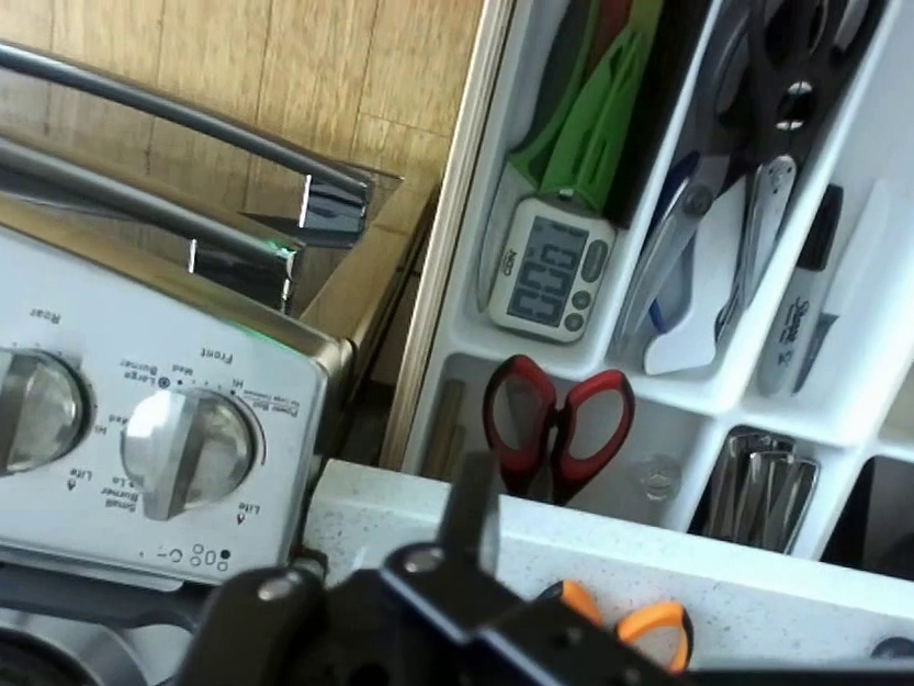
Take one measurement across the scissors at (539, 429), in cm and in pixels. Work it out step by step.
Real span ≈ 9.0 cm
Edges: (483, 420), (623, 443)
Span in the image = √((623 − 483)² + (443 − 420)²) = 142 px
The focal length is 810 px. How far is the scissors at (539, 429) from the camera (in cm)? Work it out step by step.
Depth = focal length × real span ÷ span in the image = 810 × 9.0 ÷ 142 = 51.3 cm
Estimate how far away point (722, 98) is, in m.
0.43
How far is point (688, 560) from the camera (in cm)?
42.6
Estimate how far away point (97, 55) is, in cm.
109.3
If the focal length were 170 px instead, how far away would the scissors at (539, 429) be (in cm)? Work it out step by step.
Depth = focal length × real span ÷ span in the image = 170 × 9.0 ÷ 142 = 10.8 cm
